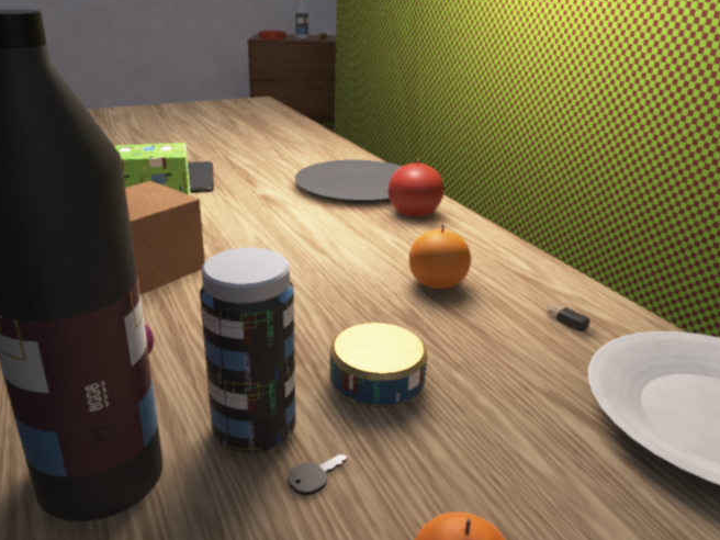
[INFO] the spot at pixel (330, 105) behind the bottle at (57, 277) (depth): 221.8 cm
[INFO] the plate at (719, 411) distance from lens: 53.8 cm
[INFO] depth of the jar at (249, 348): 42.6 cm
[INFO] range the plate at (719, 411) to the spot at pixel (330, 105): 220.3 cm
[INFO] distance from camera to the spot at pixel (188, 251): 72.2 cm
[INFO] the spot at pixel (262, 113) distance from viewpoint: 149.7 cm
